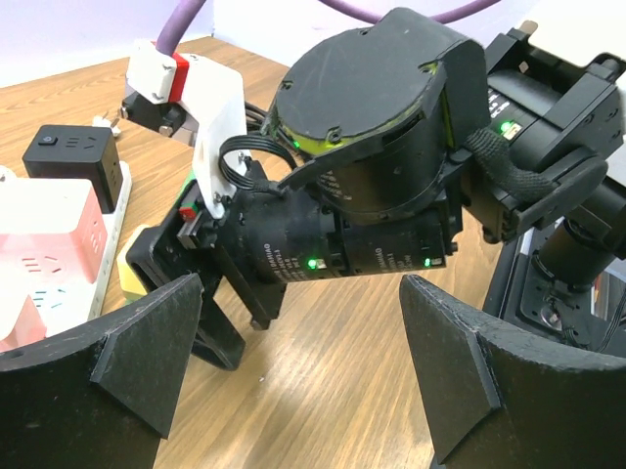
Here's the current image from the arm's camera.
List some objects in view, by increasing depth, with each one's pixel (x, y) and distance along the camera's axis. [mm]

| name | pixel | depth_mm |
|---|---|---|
| pink block | [22, 324] | 237 |
| pink block | [54, 232] | 260 |
| black box | [62, 151] | 320 |

